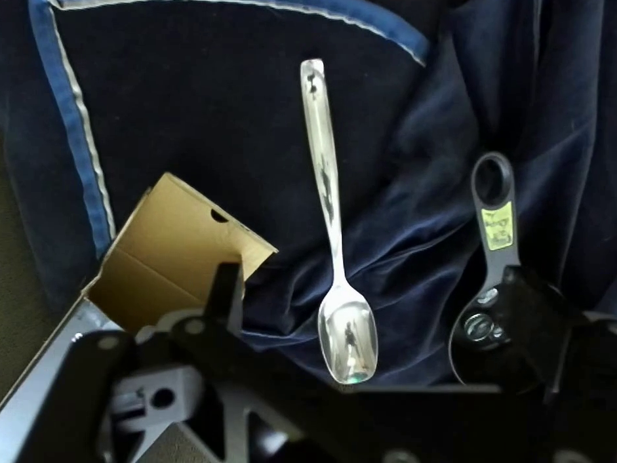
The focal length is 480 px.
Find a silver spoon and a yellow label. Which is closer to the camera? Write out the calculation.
Silver spoon: pixel (345, 316), depth ~ 30.8 cm
Yellow label: pixel (497, 219), depth ~ 27.1 cm
Comparison: 27.1 < 30.8
Answer: yellow label
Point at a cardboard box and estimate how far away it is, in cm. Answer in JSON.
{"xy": [179, 235], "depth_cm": 31.2}
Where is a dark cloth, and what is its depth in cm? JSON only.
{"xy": [553, 83], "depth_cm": 26.8}
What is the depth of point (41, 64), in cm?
31.5
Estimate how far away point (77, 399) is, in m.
0.090
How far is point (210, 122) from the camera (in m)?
0.304
